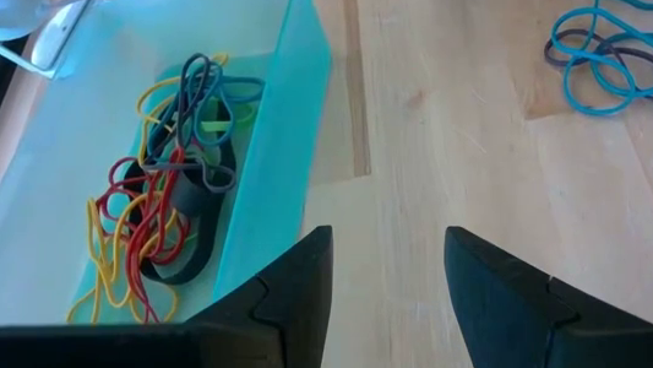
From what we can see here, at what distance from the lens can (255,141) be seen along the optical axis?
18.5 centimetres

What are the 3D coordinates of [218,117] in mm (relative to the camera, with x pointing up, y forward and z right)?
(46, 278, -74)

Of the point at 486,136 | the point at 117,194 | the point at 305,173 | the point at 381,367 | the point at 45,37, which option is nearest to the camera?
the point at 381,367

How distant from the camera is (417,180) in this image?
217 mm

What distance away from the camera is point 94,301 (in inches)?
10.72

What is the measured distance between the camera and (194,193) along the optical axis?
0.237m

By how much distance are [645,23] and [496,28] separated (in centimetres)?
7.6

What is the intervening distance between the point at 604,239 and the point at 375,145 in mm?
126

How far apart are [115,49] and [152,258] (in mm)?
183

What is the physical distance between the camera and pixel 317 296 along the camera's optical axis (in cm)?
8.2

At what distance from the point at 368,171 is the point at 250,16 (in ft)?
0.456

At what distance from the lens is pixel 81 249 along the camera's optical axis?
30.4 cm

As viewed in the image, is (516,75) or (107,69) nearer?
(516,75)

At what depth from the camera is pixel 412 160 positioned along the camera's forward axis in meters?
0.223

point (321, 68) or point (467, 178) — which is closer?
point (467, 178)

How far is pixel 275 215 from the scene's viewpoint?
0.206 m

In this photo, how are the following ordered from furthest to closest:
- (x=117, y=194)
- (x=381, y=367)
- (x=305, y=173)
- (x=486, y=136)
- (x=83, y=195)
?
(x=83, y=195), (x=117, y=194), (x=305, y=173), (x=486, y=136), (x=381, y=367)

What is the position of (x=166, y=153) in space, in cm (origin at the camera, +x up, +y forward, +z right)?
(2.2, 29.0, -11.4)

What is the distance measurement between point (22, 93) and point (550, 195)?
504mm

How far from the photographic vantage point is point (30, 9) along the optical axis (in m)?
0.379

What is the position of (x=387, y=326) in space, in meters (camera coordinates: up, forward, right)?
(-0.070, 0.195, 0.030)

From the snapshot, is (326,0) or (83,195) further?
(83,195)

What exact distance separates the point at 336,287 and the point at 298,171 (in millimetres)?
70
